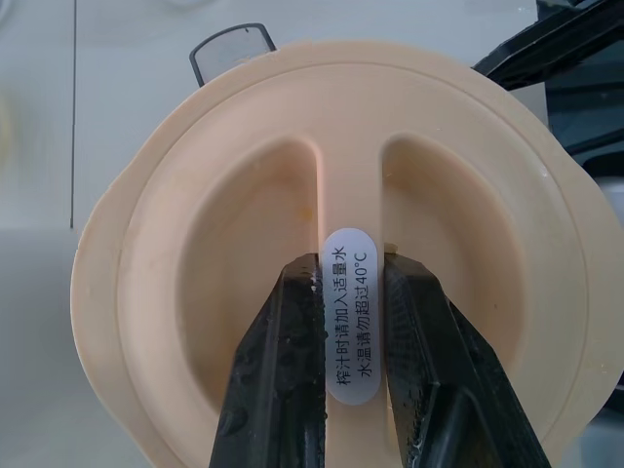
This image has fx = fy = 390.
From where this photo was taken, how far away is pixel (73, 74)?
(a) 89 millimetres
(b) 319 millimetres
(c) 209 millimetres
(d) 137 millimetres
Answer: b
Work out which of pixel (102, 33) and pixel (276, 70) is closer to the camera.
(a) pixel (276, 70)
(b) pixel (102, 33)
Answer: a
I wonder if pixel (51, 205) is further away from the camera than pixel (540, 183).
(a) Yes
(b) No
Answer: a
distance camera pixel (192, 196)
(a) 46 millimetres
(b) 97 millimetres
(c) 204 millimetres
Answer: b
Tell me the distance from the viewpoint to pixel (117, 378).
(a) 94 millimetres
(b) 202 millimetres
(c) 44 millimetres
(d) 433 millimetres
Answer: a
